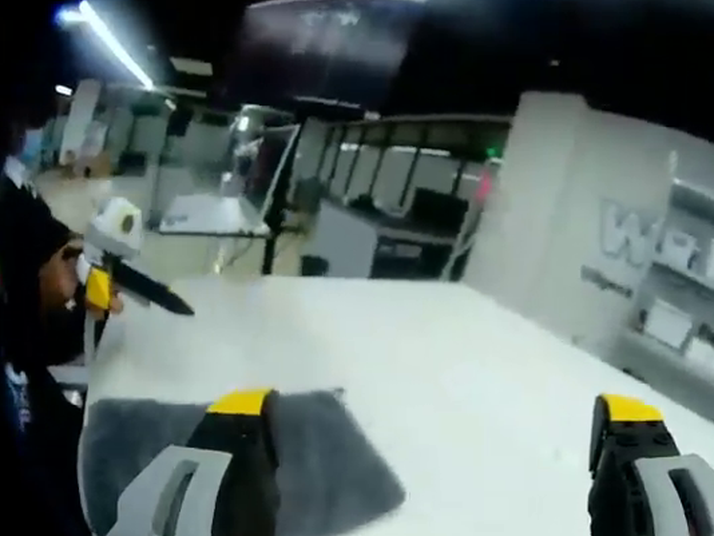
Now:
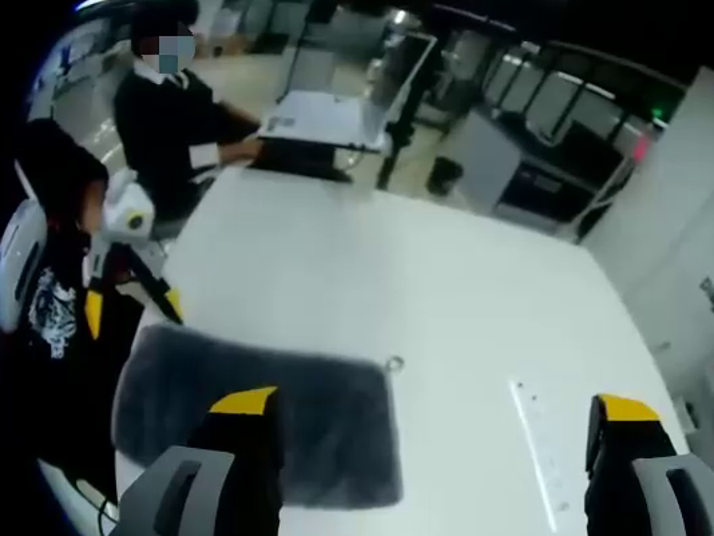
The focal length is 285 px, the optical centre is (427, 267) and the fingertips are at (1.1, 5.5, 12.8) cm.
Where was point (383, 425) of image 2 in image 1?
[357, 438]
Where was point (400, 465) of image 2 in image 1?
[393, 471]
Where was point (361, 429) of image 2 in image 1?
[338, 445]
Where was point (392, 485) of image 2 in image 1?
[394, 490]
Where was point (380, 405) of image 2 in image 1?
[345, 423]
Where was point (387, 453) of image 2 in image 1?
[374, 461]
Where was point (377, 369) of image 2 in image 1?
[326, 395]
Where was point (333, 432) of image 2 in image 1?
[312, 453]
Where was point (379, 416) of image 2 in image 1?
[348, 431]
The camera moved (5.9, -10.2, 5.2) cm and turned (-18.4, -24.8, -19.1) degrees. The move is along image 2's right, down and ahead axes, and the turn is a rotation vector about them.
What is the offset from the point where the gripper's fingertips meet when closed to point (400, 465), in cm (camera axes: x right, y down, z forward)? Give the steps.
Same point in image 1: (393, 471)
Lens distortion: too large to triangulate
Depth ≈ 25.6 cm
Right of the camera ≈ -3.0 cm
Down from the camera ≈ 21.8 cm
From the fingertips = (right, down, depth) - fingertips = (-3.0, 21.8, 25.6) - (1.1, 5.5, 12.8) = (-4.1, 16.3, 12.8) cm
Is that point where the fingertips would close? no
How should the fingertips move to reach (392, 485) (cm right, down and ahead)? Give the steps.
Same point in image 1: (394, 490)
Lens distortion: too large to triangulate
Depth ≈ 23.5 cm
Right of the camera ≈ -3.7 cm
Down from the camera ≈ 23.2 cm
From the fingertips = (right, down, depth) - fingertips = (-3.7, 23.2, 23.5) - (1.1, 5.5, 12.8) = (-4.8, 17.7, 10.7) cm
Is that point where the fingertips would close? no
